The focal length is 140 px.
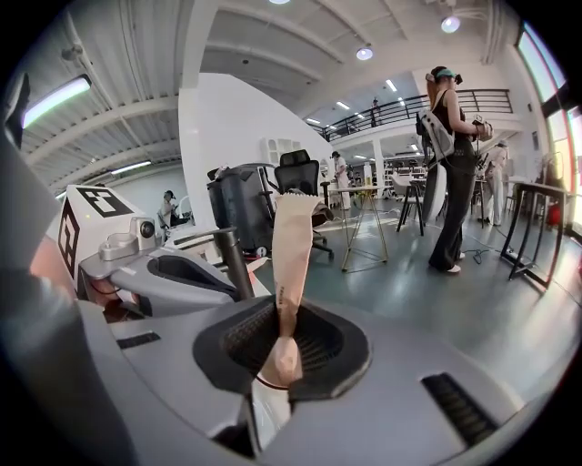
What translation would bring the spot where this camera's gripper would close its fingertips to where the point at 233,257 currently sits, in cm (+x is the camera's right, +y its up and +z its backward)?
(-8.9, 0.8, -11.4)

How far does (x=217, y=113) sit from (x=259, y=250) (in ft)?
8.781

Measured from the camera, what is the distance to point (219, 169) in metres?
1.418

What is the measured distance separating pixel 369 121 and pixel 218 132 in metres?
5.572

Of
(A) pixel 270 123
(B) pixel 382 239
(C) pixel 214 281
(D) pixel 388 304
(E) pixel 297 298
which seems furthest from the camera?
(A) pixel 270 123

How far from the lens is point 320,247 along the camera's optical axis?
1331 millimetres

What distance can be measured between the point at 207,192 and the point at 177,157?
3588 millimetres

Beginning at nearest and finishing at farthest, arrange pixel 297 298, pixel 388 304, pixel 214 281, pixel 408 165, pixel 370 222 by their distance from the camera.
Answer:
pixel 297 298 → pixel 214 281 → pixel 388 304 → pixel 370 222 → pixel 408 165

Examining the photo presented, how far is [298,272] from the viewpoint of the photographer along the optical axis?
0.306 feet

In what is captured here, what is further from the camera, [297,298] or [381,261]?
[381,261]

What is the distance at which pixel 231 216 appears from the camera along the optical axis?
1508 mm

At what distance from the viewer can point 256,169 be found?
1399 millimetres

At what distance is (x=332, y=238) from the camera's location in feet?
5.984

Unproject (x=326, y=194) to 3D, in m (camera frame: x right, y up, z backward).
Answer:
(0.334, 0.333, -1.210)

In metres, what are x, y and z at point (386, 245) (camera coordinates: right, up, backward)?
(1.075, -0.162, -1.345)

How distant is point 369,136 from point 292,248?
5.953m

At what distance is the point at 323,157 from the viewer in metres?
3.692

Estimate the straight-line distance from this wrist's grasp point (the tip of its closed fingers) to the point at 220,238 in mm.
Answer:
158

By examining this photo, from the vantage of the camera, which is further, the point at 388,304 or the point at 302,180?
the point at 302,180

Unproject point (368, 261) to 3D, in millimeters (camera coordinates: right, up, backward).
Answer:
(715, -283, -1141)

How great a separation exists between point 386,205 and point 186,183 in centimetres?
427.9

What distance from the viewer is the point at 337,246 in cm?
155.8

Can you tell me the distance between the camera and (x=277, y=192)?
1584 millimetres

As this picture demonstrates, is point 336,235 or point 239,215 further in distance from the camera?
point 336,235

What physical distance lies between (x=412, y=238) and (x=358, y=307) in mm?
1307

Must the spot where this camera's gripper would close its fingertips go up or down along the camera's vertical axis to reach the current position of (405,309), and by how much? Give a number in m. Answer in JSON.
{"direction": "down", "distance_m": 0.409}

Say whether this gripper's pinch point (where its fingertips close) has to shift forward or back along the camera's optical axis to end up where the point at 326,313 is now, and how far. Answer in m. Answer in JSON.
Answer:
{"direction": "back", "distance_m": 0.025}
